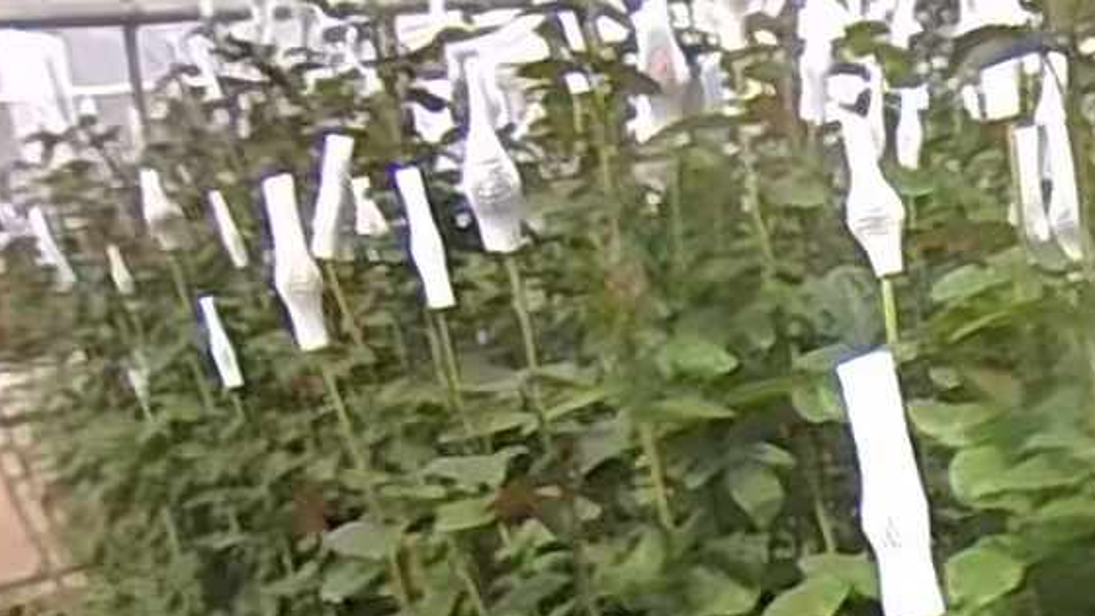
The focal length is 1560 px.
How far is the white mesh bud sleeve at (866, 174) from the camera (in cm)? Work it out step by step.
Edges: (845, 65), (888, 278)
True size ≈ 12.9 cm
Apparent size = sqrt((888 - 845)^2 + (278 - 65)^2) = 217 px
Distance = focal length * true size / apparent size = 1560 * 12.9 / 217 = 92.7 cm
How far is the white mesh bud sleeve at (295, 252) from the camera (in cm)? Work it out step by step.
Edges: (267, 177), (318, 350)
True size ≈ 10.3 cm
Apparent size = sqrt((318 - 267)^2 + (350 - 177)^2) = 180 px
Distance = focal length * true size / apparent size = 1560 * 10.3 / 180 = 89.3 cm
